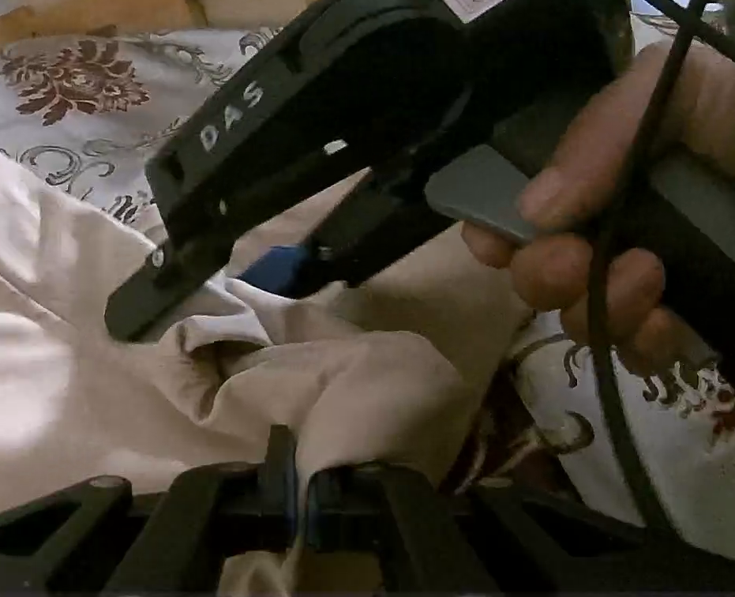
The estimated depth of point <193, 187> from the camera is 13.1 centimeters.
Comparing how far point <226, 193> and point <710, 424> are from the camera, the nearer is point <226, 193>.
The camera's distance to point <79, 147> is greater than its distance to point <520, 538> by 43.0 centimeters.
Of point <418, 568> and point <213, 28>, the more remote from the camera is point <213, 28>.
